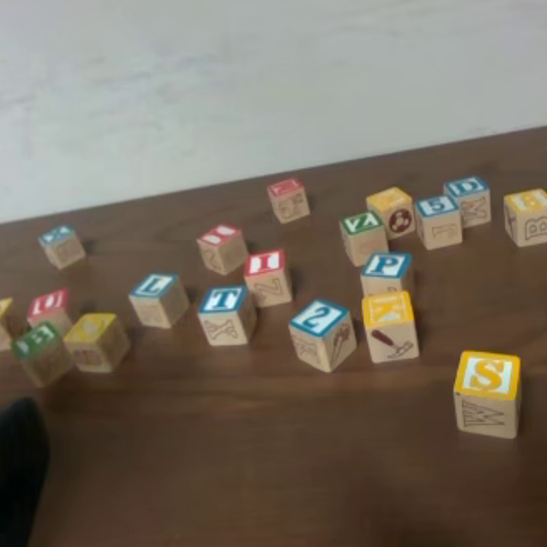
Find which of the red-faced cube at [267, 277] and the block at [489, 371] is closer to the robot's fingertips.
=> the block
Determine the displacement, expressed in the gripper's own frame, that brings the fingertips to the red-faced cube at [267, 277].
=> left: 3.4 cm; down: 11.7 cm; forward: 28.3 cm
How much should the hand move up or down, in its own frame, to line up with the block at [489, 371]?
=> down: 10.1 cm
